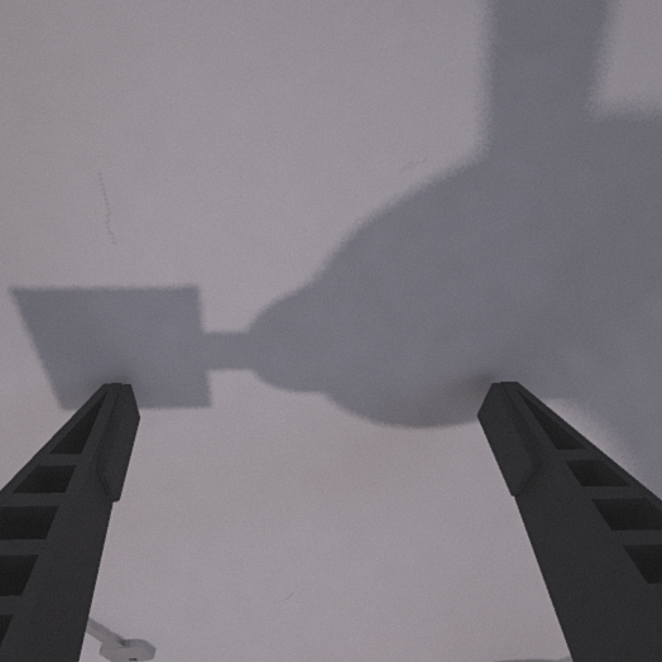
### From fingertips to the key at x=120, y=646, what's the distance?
17.3 centimetres.

